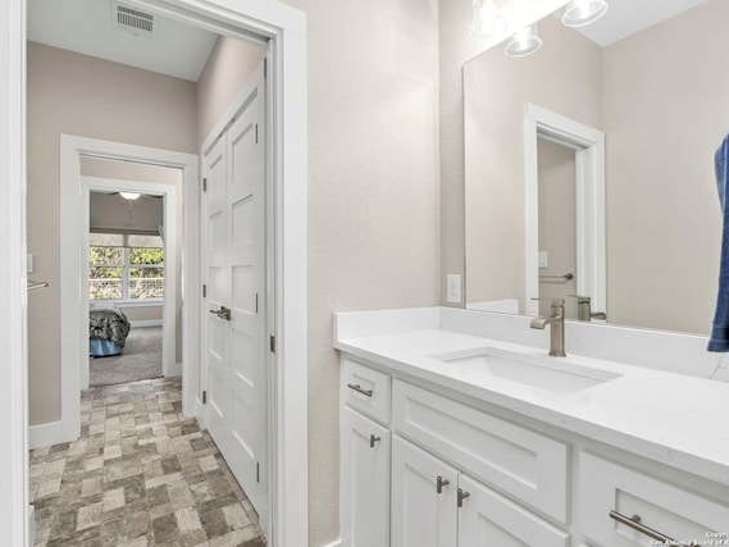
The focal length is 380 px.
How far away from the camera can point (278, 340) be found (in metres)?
1.37

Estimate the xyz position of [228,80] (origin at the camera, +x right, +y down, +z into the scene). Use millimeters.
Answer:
(-821, -1164, 2256)

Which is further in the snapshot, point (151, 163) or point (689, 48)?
point (151, 163)

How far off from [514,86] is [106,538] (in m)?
2.56

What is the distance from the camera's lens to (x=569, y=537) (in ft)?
2.52

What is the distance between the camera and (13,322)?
0.93 meters

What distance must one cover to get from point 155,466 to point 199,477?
316mm

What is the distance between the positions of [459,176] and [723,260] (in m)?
1.06

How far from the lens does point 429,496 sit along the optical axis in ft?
3.54

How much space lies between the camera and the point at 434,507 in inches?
41.8

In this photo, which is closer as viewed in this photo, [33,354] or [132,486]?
[132,486]

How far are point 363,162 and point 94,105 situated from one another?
237 centimetres

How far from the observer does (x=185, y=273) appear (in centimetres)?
297

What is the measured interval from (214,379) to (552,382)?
2162 millimetres

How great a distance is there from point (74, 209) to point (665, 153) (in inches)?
127

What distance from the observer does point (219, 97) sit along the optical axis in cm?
244

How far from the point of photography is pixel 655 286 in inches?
44.9

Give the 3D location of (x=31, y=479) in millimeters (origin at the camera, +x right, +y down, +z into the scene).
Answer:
(-1873, 1159, 2061)

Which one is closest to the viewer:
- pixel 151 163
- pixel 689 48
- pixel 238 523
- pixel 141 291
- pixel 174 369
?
pixel 689 48

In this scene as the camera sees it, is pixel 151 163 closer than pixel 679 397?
No

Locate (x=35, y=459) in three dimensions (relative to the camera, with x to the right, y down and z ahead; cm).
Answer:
(-205, 116, 228)

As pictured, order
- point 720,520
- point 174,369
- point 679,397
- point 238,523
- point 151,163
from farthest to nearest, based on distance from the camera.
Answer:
1. point 174,369
2. point 151,163
3. point 238,523
4. point 679,397
5. point 720,520

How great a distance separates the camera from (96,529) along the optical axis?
1.66m
